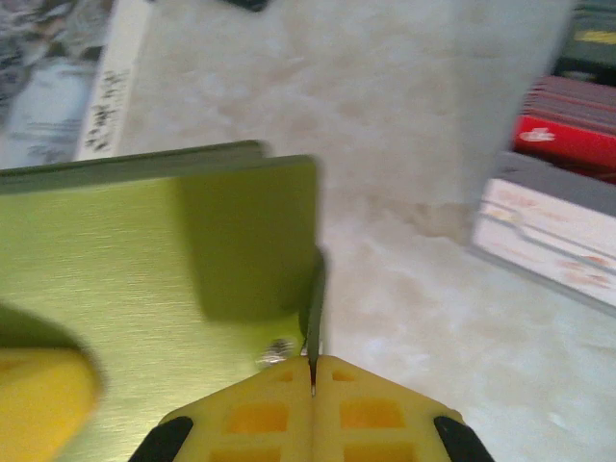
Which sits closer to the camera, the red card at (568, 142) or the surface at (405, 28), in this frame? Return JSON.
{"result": "red card at (568, 142)"}
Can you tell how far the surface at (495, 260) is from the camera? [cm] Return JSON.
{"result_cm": 23.1}
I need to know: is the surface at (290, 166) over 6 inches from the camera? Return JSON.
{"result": false}
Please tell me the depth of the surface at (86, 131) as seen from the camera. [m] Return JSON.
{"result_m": 0.399}
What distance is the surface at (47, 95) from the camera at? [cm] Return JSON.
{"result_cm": 44.3}
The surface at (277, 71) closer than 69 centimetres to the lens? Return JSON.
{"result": true}
